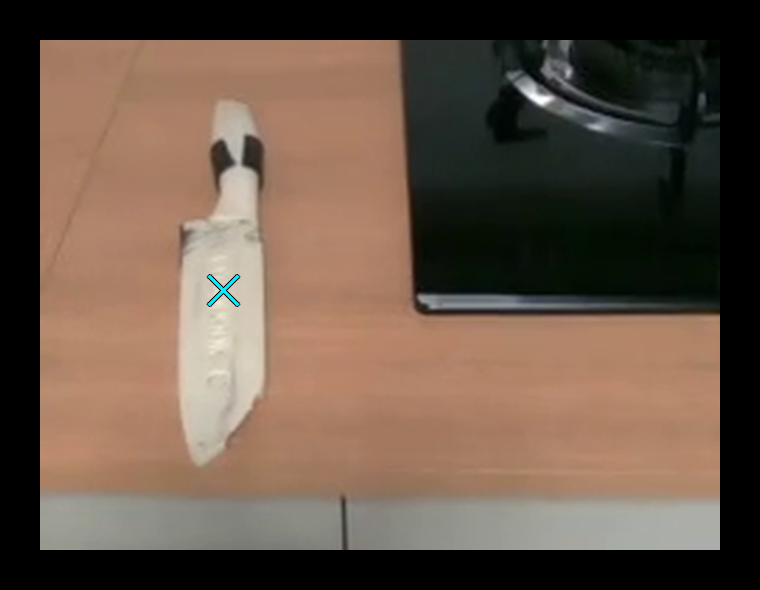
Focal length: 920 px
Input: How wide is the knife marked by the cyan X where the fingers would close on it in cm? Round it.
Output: 4
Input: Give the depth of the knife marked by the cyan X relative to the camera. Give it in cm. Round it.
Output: 42
